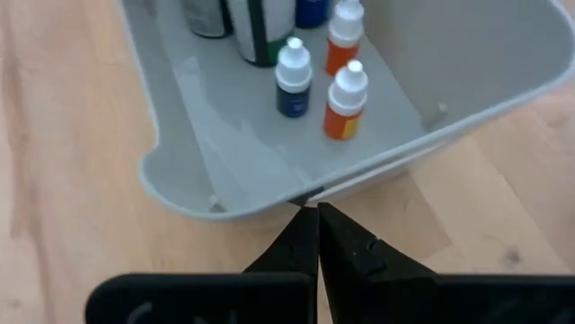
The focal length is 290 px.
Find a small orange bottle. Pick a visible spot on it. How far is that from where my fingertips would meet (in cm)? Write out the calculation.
Where the fingertips would meet: at (316, 213), depth ≈ 10.9 cm
Small orange bottle: at (346, 23), depth ≈ 14.5 cm
Ahead = object depth - fingertip depth = 14.5 - 10.9 = 3.6 cm
Right of the fingertips ≈ 1.8 cm
Down from the fingertips ≈ -8.8 cm
Distance = √(ahead² + right² + down²) = √(3.6² + 1.8² + (-8.8)²) = 9.7 cm
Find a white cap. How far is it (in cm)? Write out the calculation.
Position in the image: (294, 73)
Opposite edges: (289, 91), (301, 40)
Span in pixels = √((301 - 289)² + (91 - 40)²) = 52 px
Actual span ≈ 2.4 cm
Depth = focal length · actual span / span in pixels = 290 · 2.4 / 52 = 13.4 cm
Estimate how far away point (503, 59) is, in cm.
11.2
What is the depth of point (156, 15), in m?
0.20
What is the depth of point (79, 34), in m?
0.19
